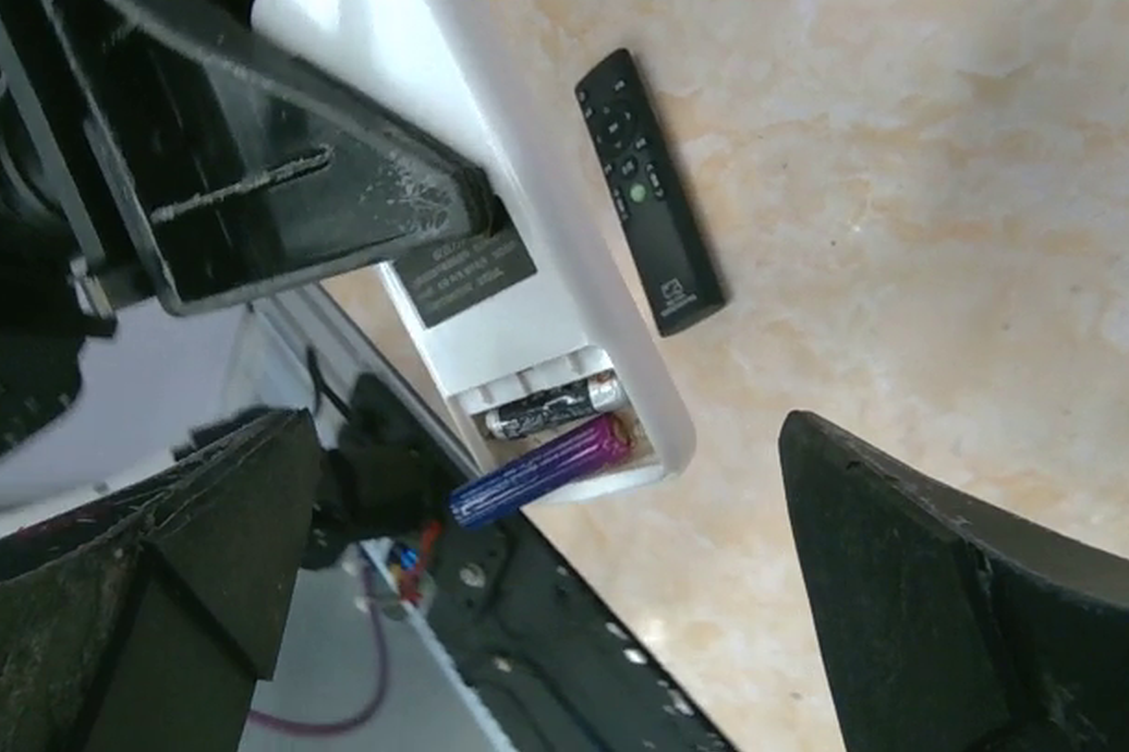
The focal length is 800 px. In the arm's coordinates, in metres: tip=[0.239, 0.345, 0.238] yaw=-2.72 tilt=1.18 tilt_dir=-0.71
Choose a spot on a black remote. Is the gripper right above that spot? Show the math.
Black remote: at (649, 193)
Spot straight below the gripper: (618, 427)
Offset right in the image ≈ -0.138 m (measured in the arm's xy plane; from this camera angle, the point appears right of the landing spot)
Offset up in the image ≈ 0.113 m
Image right, in the arm's axes = (cos(yaw), sin(yaw)) = (cos(-2.72), sin(-2.72)) = (-0.912, -0.409)
Image up, in the arm's axes = (-sin(yaw), cos(yaw)) = (0.409, -0.912)
Move = offset right × image right + offset up × image up = -0.138 × (-0.912, -0.409) + 0.113 × (0.409, -0.912) = (0.172, -0.047) m
Goal = tip + move = (0.239, 0.345) + (0.172, -0.047) = (0.411, 0.298) m
Distance to move = √(0.172² + (-0.047)²) = 0.178 m
Lined up (within 0.02 m)? 0.178 ≥ 0.02, so no
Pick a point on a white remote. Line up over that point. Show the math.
White remote: at (431, 91)
Spot straight below the gripper: (618, 427)
Offset right in the image ≈ -0.014 m
Offset up in the image ≈ 0.064 m
Image right, in the arm's axes = (cos(yaw), sin(yaw)) = (cos(-2.72), sin(-2.72)) = (-0.912, -0.409)
Image up, in the arm's axes = (-sin(yaw), cos(yaw)) = (0.409, -0.912)
Move = offset right × image right + offset up × image up = -0.014 × (-0.912, -0.409) + 0.064 × (0.409, -0.912) = (0.039, -0.053) m
Goal = tip + move = (0.239, 0.345) + (0.039, -0.053) = (0.278, 0.292) m
Distance to move = √(0.039² + (-0.053)²) = 0.066 m
Lined up before moving (within 0.02 m)? 0.066 ≥ 0.02, so no
